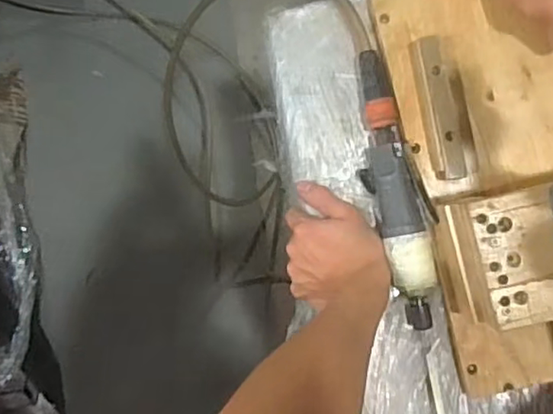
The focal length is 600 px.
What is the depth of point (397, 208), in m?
0.542
